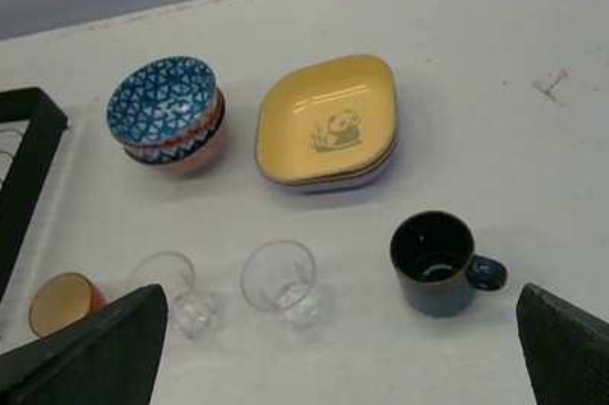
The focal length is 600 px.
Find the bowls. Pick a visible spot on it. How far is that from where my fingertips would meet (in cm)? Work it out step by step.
Where the fingertips would meet: at (335, 281), depth: about 14.9 cm
Bowls: at (166, 113), depth: about 64.6 cm
Forward = object depth - fingertip depth = 64.6 - 14.9 = 49.7 cm
Right of the fingertips: about -18.8 cm
Down from the fingertips: about -12.3 cm
Straight-line distance = sqrt(forward^2 + right^2 + down^2) = sqrt(49.7^2 + (-18.8)^2 + (-12.3)^2) = 54.5 cm
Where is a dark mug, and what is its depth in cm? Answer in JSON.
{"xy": [436, 266], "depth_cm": 49.7}
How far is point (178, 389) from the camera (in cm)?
52.3
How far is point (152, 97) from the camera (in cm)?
64.2
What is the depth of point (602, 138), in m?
0.554
